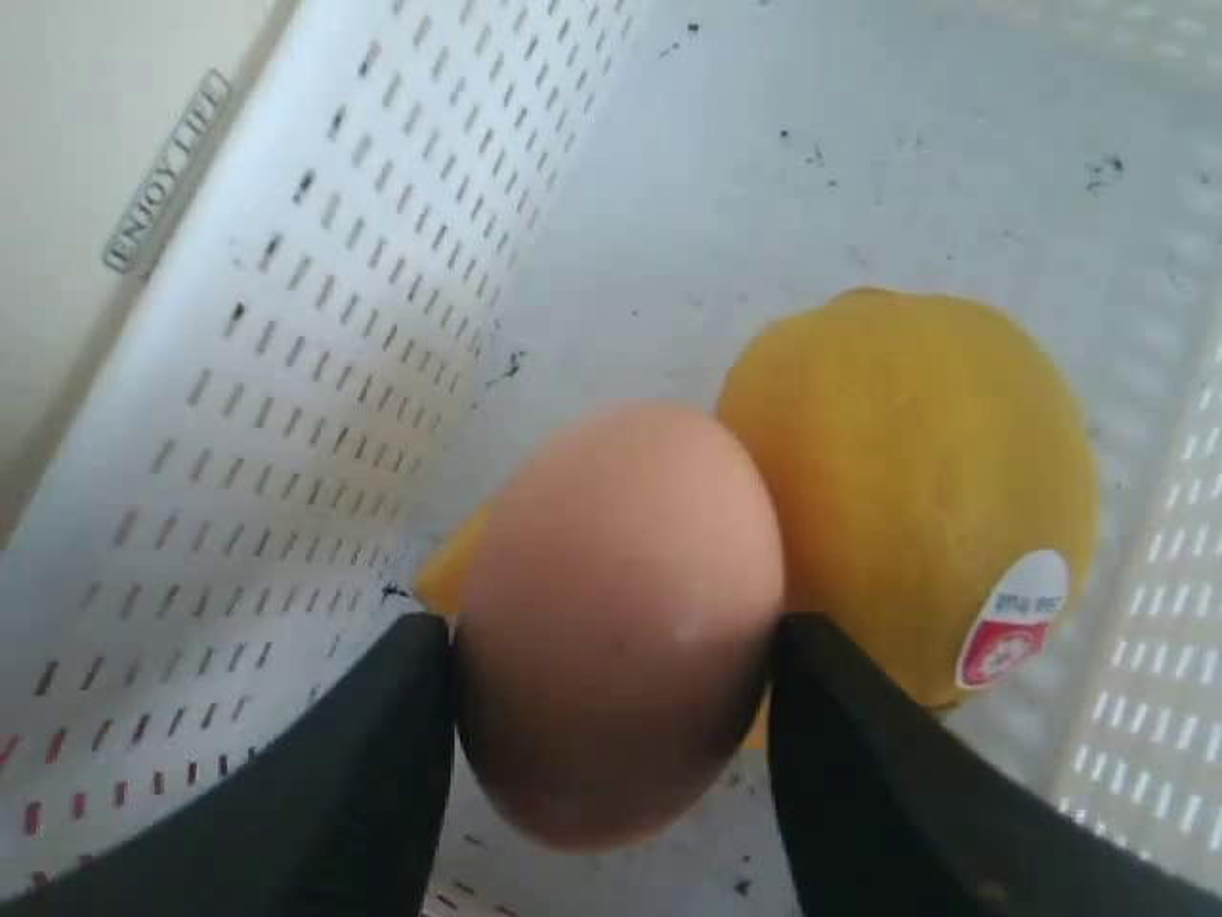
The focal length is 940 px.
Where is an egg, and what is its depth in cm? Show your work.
Pixel: (621, 556)
Edge pixels: (619, 413), (619, 843)
Size in pixels = 843 - 413 = 430 px
Real size ~ 5.1 cm
Depth = focal length * real size / size in pixels = 940 * 5.1 / 430 = 11.1 cm
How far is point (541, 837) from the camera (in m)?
0.112
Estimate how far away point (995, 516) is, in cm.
12.4
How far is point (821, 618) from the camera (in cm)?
11.6
